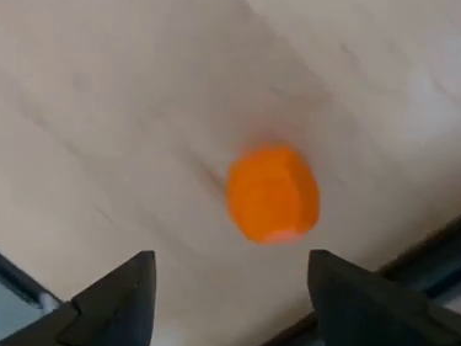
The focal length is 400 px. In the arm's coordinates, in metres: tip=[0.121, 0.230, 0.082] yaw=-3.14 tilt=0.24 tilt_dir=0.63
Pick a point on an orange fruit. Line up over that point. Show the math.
Orange fruit: pixel (271, 187)
Spot straight below the gripper: (244, 188)
Error right in the picture ≈ 0.010 m
Error up in the picture ≈ 0.003 m
Picture right, in the arm's axes = (cos(yaw), sin(yaw)) = (cos(-3.14), sin(-3.14)) = (-1.000, -0.002)
Picture up, in the arm's axes = (-sin(yaw), cos(yaw)) = (0.002, -1.000)
Move = error right · picture right + error up · picture up = 0.010 · (-1.000, -0.002) + 0.003 · (0.002, -1.000) = (-0.010, -0.003) m
New position = tip + move = (0.121, 0.230) + (-0.010, -0.003) = (0.111, 0.227) m
Distance to move = √((-0.010)² + (-0.003)²) = 0.010 m
Lined up before the move (within 0.02 m)? 0.010 < 0.02, so yes
